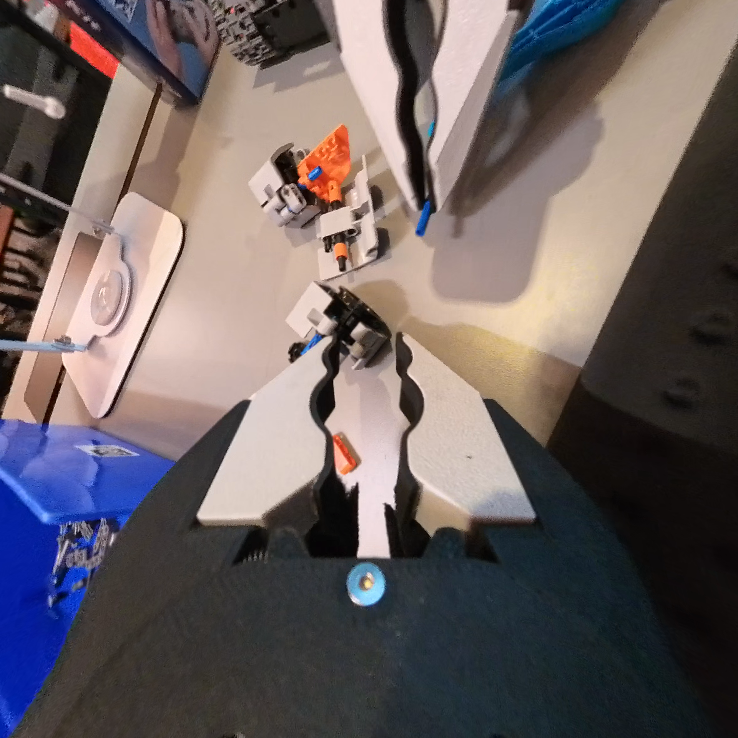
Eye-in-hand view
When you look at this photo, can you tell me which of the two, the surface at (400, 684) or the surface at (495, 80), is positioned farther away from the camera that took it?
the surface at (495, 80)
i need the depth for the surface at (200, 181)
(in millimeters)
roughly 295 millimetres
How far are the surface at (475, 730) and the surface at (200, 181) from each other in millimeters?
roughly 382 millimetres
